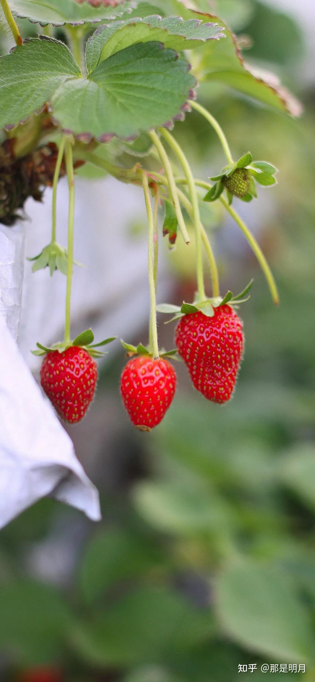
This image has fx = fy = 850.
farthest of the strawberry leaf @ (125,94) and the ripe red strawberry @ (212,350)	The ripe red strawberry.
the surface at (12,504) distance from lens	11.9 inches.
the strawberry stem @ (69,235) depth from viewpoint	13.9 inches.
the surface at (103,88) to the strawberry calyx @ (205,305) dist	4.1 inches.
